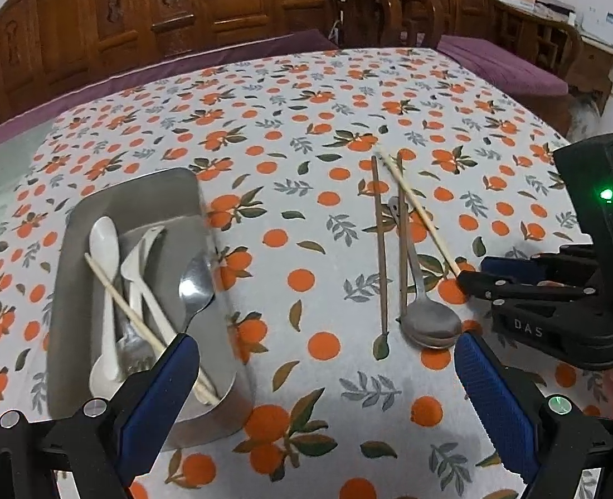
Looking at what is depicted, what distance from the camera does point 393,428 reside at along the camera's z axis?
7.25 inches

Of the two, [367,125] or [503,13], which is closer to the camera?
[367,125]

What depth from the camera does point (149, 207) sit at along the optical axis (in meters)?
0.291

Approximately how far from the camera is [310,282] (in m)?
0.259

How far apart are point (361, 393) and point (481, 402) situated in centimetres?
12.1

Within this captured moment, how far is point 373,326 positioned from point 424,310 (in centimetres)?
3.8

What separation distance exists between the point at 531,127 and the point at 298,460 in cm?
53.9

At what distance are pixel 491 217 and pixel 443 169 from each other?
0.083 meters

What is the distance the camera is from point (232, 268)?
0.271 m

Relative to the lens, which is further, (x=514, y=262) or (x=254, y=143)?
(x=254, y=143)

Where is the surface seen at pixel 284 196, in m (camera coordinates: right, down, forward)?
(-0.021, -0.050, 0.325)

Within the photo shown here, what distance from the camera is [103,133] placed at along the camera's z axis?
17.82 inches

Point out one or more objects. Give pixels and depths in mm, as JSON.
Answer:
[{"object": "metal tray", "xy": [72, 286], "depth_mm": 221}, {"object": "white spoon", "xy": [103, 247], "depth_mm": 262}]

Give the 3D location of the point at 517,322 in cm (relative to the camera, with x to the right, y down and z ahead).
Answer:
(11.1, 4.0, 15.3)

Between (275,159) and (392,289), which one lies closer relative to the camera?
(392,289)

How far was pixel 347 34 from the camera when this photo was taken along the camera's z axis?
3.090ft

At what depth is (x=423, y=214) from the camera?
0.986 ft

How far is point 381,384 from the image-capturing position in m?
0.204
